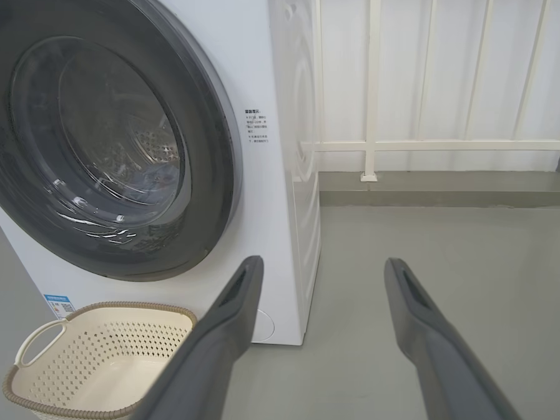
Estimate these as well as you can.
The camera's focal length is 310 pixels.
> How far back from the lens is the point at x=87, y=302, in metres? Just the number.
0.681
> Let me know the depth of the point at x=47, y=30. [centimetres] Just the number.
42.4
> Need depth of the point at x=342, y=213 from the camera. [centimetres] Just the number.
116.4
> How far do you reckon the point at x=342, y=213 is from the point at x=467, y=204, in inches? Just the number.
19.2
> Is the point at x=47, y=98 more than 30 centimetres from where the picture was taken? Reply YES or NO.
YES
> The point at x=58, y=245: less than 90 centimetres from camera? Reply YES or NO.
YES
